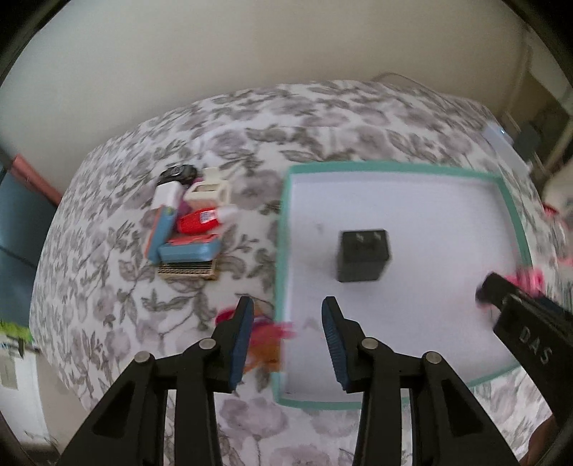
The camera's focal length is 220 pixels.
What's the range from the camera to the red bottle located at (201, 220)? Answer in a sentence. The red bottle located at (201, 220) is at a depth of 24.0cm.
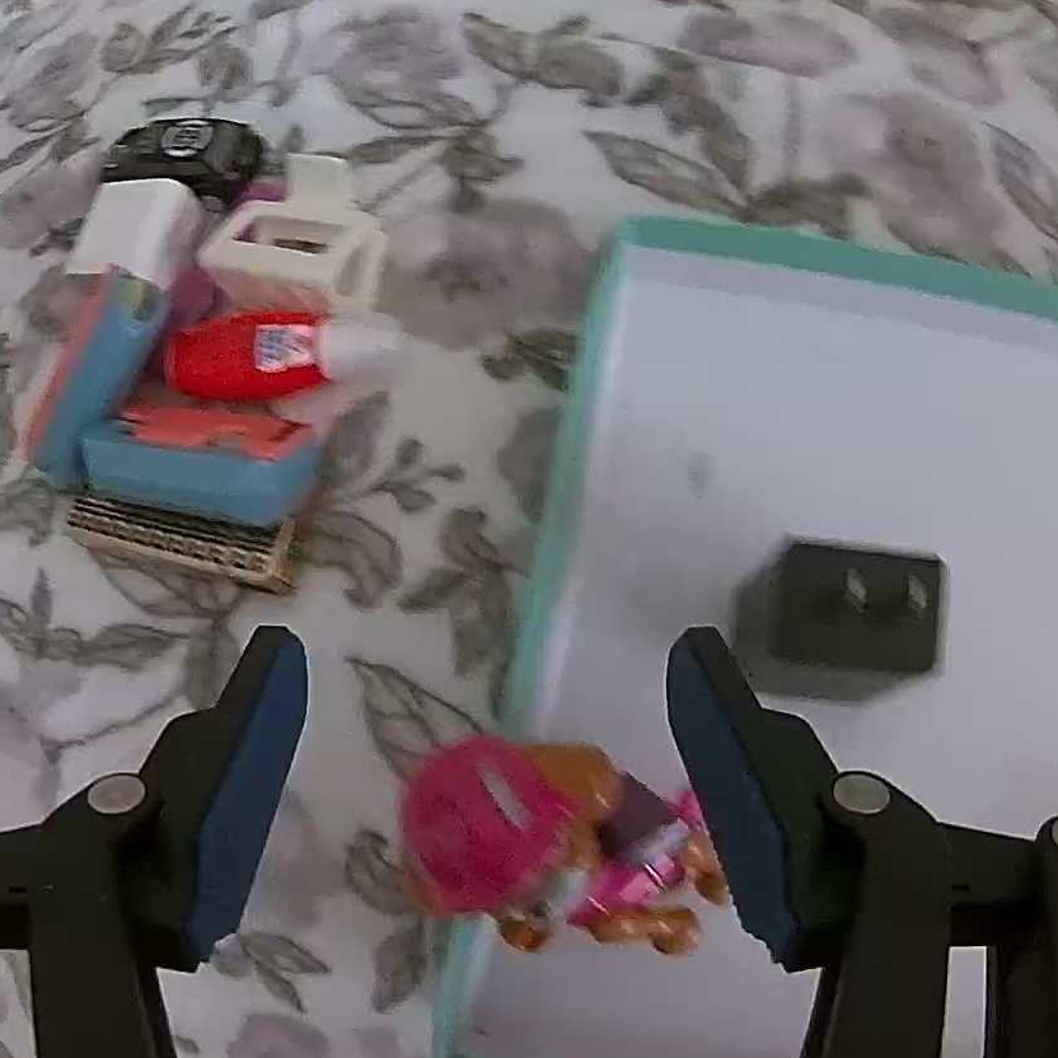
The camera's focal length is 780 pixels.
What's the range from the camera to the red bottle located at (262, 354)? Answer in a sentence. The red bottle located at (262, 354) is at a depth of 23.1cm.
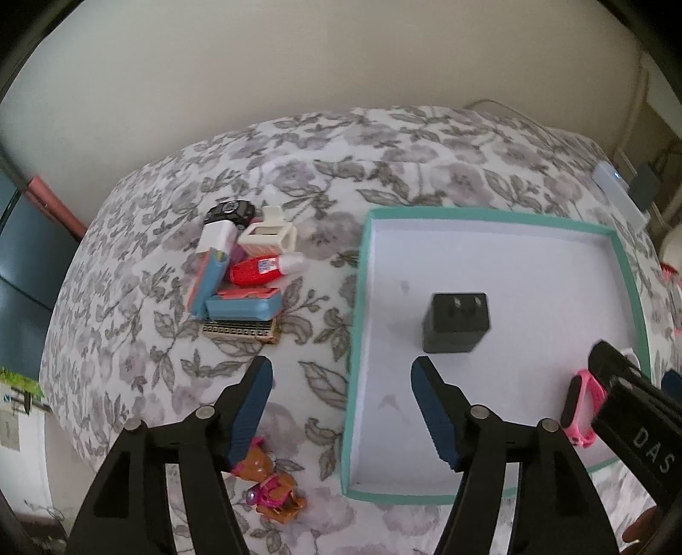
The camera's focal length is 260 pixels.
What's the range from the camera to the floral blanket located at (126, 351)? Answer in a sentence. The floral blanket located at (126, 351) is at a depth of 26.1cm.
